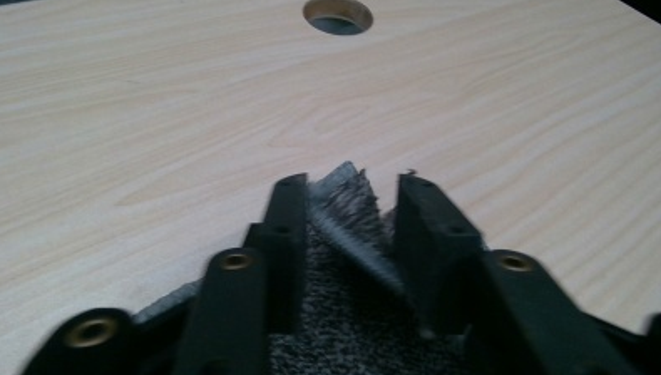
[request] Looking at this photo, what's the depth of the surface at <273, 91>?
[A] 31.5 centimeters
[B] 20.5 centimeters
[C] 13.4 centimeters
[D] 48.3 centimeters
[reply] [B] 20.5 centimeters
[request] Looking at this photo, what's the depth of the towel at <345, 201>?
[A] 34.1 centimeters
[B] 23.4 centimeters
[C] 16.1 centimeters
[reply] [C] 16.1 centimeters
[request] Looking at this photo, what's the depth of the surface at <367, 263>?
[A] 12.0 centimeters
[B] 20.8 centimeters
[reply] [A] 12.0 centimeters
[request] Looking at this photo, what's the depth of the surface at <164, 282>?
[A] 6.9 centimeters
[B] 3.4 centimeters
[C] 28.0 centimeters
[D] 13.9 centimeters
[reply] [D] 13.9 centimeters
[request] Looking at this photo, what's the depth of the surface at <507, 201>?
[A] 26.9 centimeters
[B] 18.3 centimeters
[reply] [B] 18.3 centimeters
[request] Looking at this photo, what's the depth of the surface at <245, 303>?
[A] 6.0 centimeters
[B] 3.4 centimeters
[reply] [A] 6.0 centimeters
